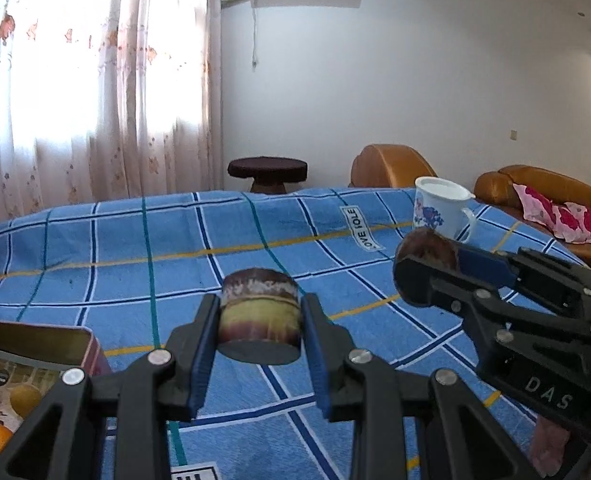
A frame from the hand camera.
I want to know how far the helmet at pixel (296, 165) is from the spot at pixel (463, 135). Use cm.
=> Not found
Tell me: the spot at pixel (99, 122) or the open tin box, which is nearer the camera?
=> open tin box
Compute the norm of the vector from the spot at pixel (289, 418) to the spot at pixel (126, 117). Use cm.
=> 152.3
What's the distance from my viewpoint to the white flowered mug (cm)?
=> 40.2
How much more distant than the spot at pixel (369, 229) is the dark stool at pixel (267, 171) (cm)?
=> 154.6
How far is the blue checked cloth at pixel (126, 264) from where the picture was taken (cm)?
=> 31.7
